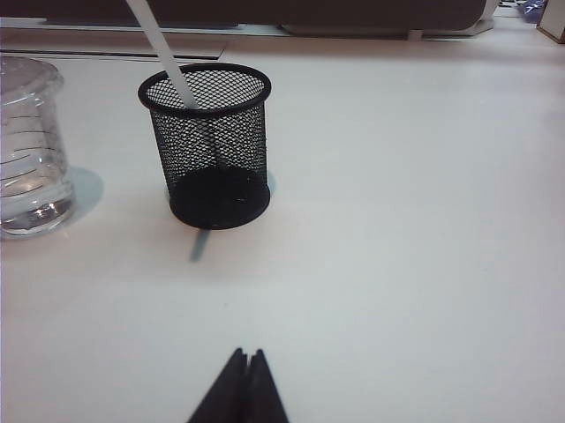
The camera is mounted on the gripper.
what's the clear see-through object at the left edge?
It's a clear jar or similar container, partly cut off by the frame.

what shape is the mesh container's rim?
The rim is round.

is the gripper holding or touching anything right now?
No, the gripper isn't holding or touching anything visible.

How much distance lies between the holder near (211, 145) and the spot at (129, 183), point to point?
About 12.2 cm

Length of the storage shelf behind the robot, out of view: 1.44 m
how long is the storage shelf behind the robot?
The storage shelf is 1.44 m long.

